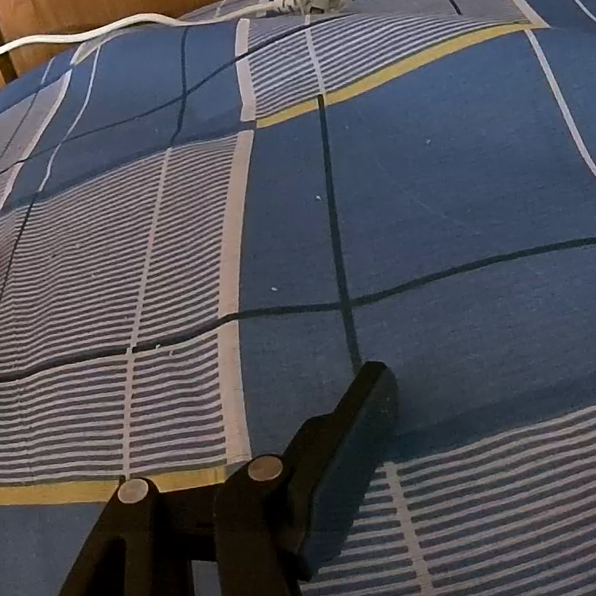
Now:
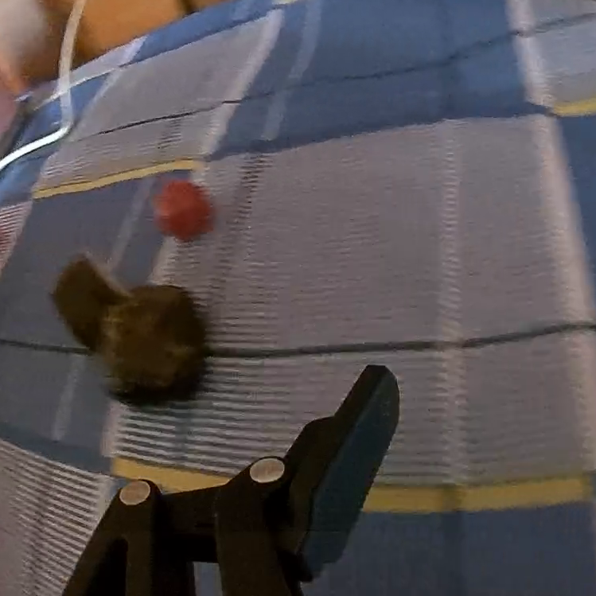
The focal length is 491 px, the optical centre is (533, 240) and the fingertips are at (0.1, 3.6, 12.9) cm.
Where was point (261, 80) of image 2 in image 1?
[47, 138]
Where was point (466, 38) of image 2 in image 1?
[201, 70]
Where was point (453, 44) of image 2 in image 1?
[191, 78]
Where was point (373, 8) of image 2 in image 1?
[135, 56]
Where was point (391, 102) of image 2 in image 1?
[135, 140]
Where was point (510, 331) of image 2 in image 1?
[174, 330]
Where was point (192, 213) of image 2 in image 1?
out of view
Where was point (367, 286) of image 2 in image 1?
[84, 305]
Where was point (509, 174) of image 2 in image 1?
[203, 189]
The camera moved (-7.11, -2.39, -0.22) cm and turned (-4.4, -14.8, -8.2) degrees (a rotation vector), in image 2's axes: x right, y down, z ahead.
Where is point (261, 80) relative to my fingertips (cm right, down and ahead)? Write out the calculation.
Same point in image 1: (47, 138)
Lens distortion: too large to triangulate
Depth ≈ 24.7 cm
Right of the camera ≈ -16.1 cm
Down from the camera ≈ -9.4 cm
Offset = (right, down, depth) - fingertips = (-16.1, -9.4, 24.7) - (0.1, 3.6, 12.9) = (-16.2, -13.0, 11.8) cm
Between the fingers? no
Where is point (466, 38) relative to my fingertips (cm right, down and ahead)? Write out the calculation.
Same point in image 1: (201, 70)
Lens distortion: too large to triangulate
Depth ≈ 23.6 cm
Right of the camera ≈ -3.4 cm
Down from the camera ≈ -10.4 cm
Offset = (right, down, depth) - fingertips = (-3.4, -10.4, 23.6) - (0.1, 3.6, 12.9) = (-3.5, -14.0, 10.7) cm
Between the fingers? no
